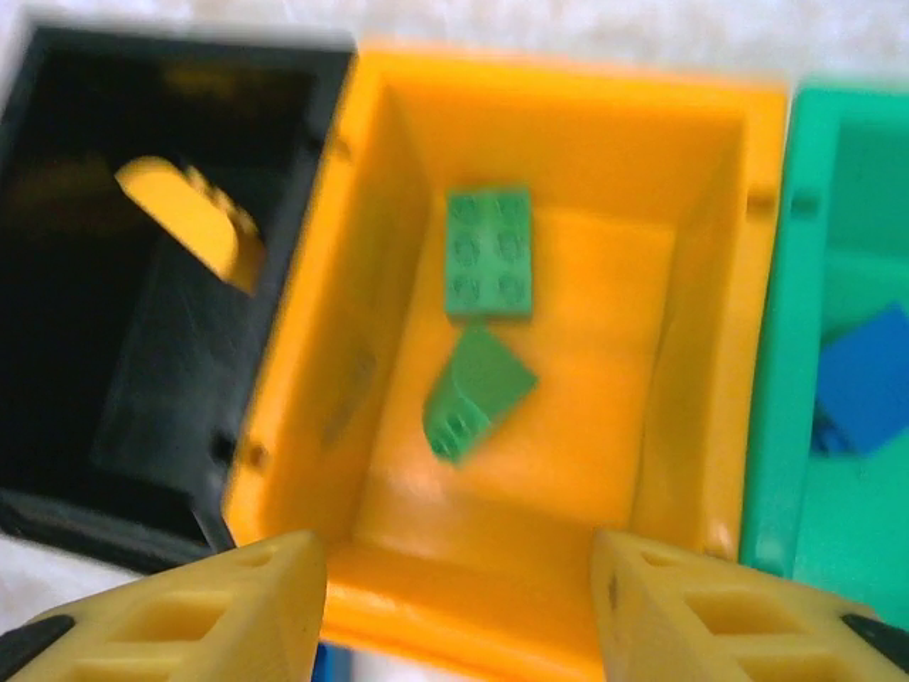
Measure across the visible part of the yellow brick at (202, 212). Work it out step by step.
Real span ≈ 2.6 cm
Endpoints: (177, 240), (222, 191)
Apparent span = sqrt((222 - 177)^2 + (240 - 191)^2) = 67 px
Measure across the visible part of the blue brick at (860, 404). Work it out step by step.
Real span ≈ 4.0 cm
Endpoints: (860, 324), (860, 455)
Apparent span = 455 - 324 = 131 px
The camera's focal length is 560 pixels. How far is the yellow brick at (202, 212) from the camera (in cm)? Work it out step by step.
Depth = focal length * real span / apparent span = 560 * 2.6 / 67 = 21.7 cm
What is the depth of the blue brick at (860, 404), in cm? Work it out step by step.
Depth = focal length * real span / apparent span = 560 * 4.0 / 131 = 17.1 cm
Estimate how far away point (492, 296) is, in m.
0.202
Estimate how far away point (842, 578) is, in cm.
18.5
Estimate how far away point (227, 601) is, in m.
0.068
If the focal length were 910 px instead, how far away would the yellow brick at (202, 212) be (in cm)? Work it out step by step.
Depth = focal length * real span / apparent span = 910 * 2.6 / 67 = 35.3 cm
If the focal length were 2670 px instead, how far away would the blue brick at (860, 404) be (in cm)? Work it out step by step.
Depth = focal length * real span / apparent span = 2670 * 4.0 / 131 = 81.5 cm
